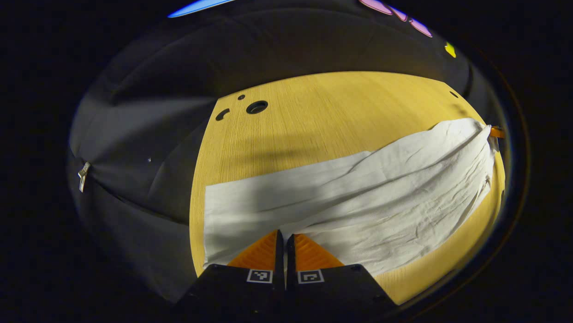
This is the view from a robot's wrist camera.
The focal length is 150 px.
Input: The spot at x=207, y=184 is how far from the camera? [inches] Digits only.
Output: 9.2
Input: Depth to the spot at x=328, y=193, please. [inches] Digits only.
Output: 7.1
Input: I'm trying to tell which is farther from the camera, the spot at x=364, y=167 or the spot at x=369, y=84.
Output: spot at x=369, y=84
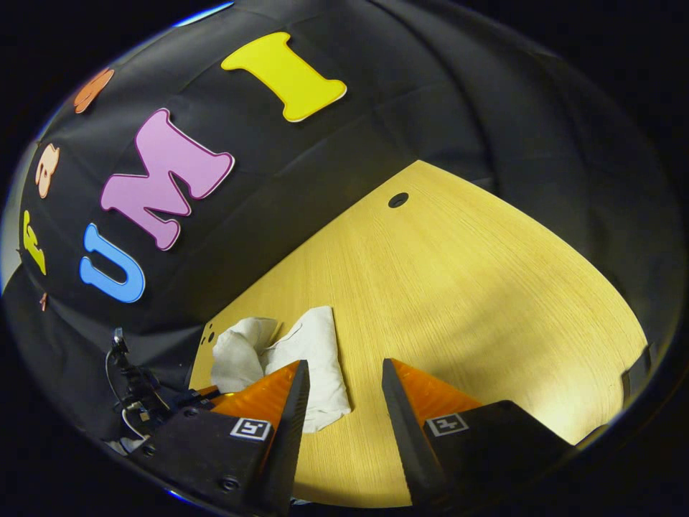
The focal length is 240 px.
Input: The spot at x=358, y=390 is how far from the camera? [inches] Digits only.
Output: 9.9
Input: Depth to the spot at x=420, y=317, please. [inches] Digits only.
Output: 10.8
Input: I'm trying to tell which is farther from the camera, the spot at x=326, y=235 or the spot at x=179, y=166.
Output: spot at x=326, y=235
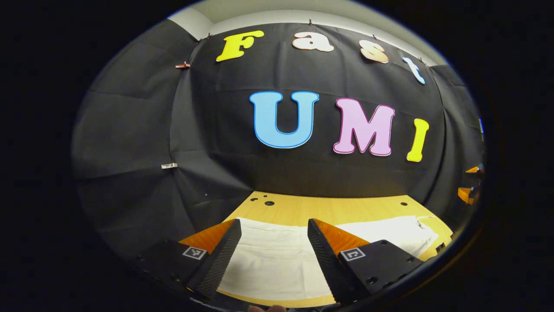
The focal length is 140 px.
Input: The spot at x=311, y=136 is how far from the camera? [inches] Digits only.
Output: 25.5
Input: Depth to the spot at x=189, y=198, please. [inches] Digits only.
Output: 26.5
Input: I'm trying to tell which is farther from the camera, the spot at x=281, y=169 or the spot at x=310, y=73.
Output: spot at x=281, y=169
